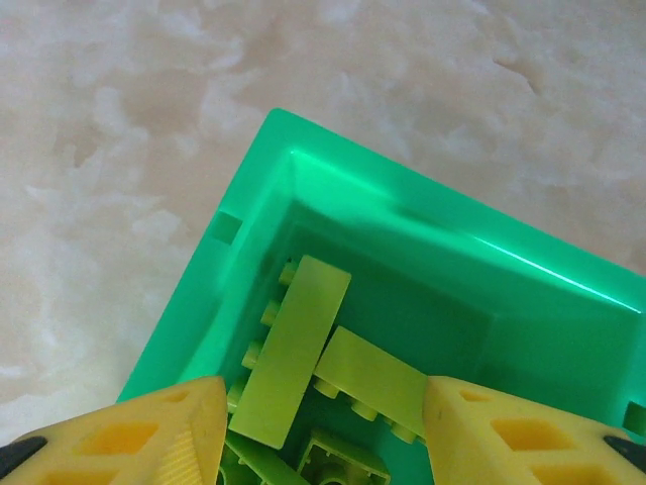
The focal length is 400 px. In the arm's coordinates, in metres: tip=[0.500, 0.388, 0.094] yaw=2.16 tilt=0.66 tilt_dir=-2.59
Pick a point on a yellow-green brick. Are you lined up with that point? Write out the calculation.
Yellow-green brick: at (301, 325)
Where the gripper would land if lowered straight down: (320, 376)
Gap right in the image ≈ -0.006 m
Gap up in the image ≈ 0.017 m
Image right, in the arm's axes = (cos(yaw), sin(yaw)) = (cos(2.16), sin(2.16)) = (-0.556, 0.831)
Image up, in the arm's axes = (-sin(yaw), cos(yaw)) = (-0.831, -0.556)
Move = gap right · image right + gap up · image up = -0.006 · (-0.556, 0.831) + 0.017 · (-0.831, -0.556) = (-0.011, -0.014) m
New position = tip + move = (0.500, 0.388) + (-0.011, -0.014) = (0.489, 0.374) m
Length of the move = √((-0.011)² + (-0.014)²) = 0.018 m
Lined up (within 0.02 m)? 0.018 < 0.02, so yes
